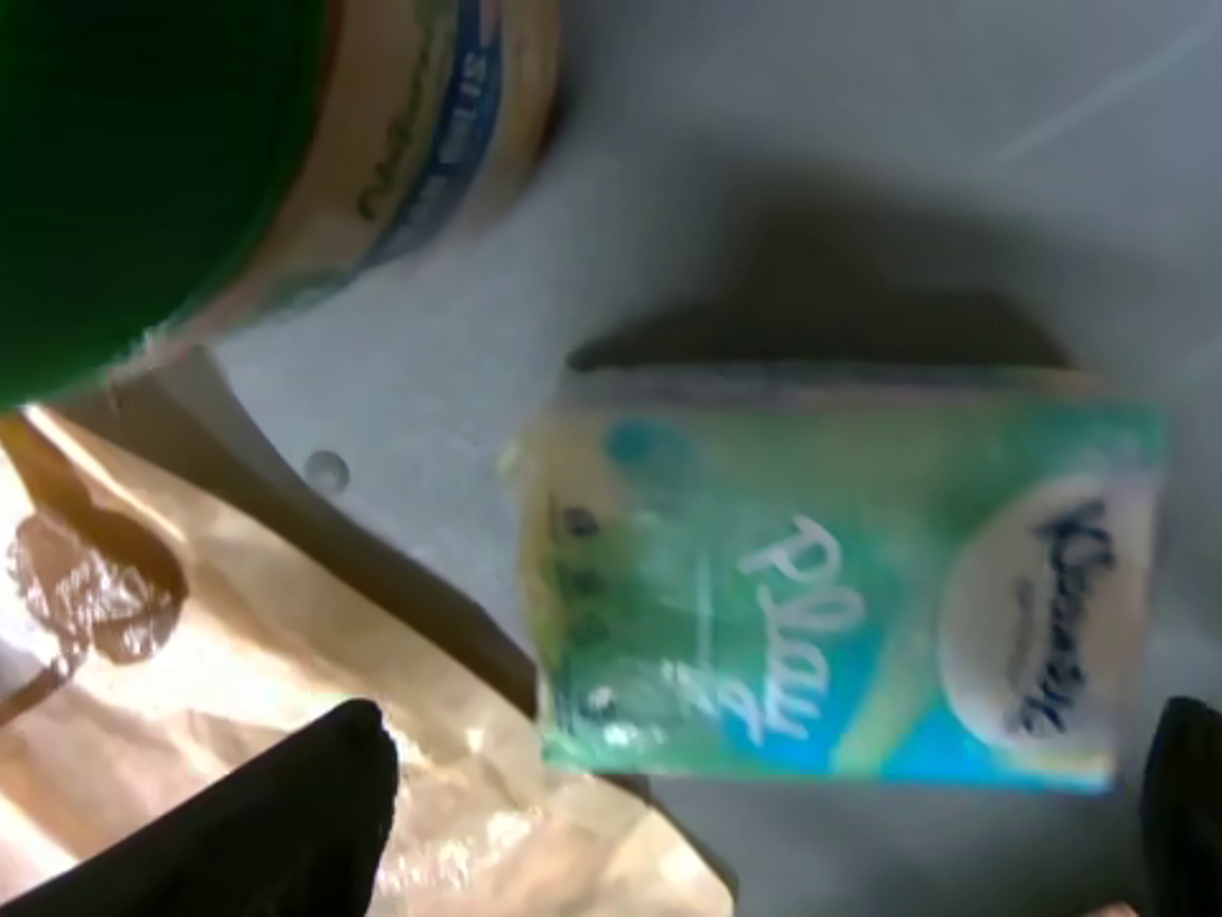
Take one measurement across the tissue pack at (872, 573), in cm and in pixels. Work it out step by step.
True size ≈ 7.1 cm
Opposite edges: (523, 558), (1149, 586)
Size in pixels = √((1149 - 523)² + (586 - 558)²) = 627 px
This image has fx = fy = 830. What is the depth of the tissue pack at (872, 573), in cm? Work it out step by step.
Distance = focal length × true size / size in pixels = 830 × 7.1 / 627 = 9.4 cm
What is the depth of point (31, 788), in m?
0.112
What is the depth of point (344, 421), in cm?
12.1
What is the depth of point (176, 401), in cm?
12.0
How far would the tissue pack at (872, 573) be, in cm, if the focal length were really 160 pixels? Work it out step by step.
Distance = focal length × true size / size in pixels = 160 × 7.1 / 627 = 1.8 cm
